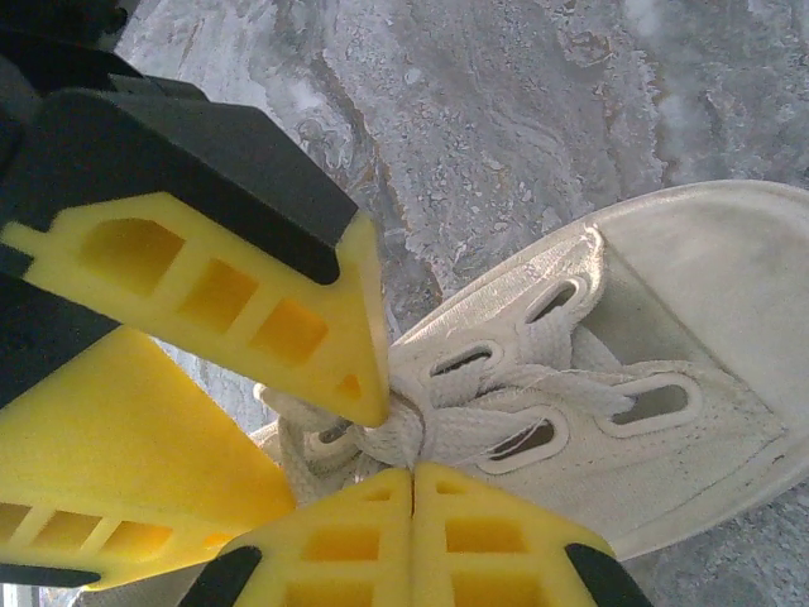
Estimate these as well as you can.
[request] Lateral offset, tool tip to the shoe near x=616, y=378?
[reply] 4.9 centimeters right
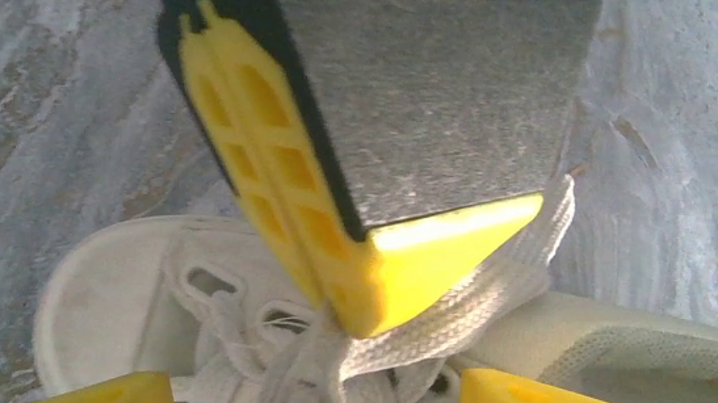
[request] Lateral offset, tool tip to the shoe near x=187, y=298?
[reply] 3.8 centimeters left
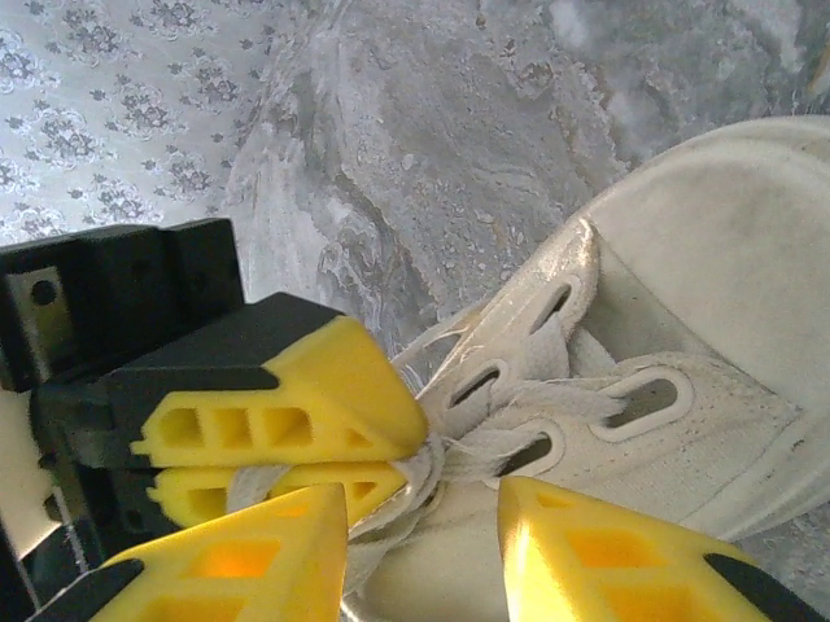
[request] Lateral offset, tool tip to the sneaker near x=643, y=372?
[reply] 4.9 centimeters right
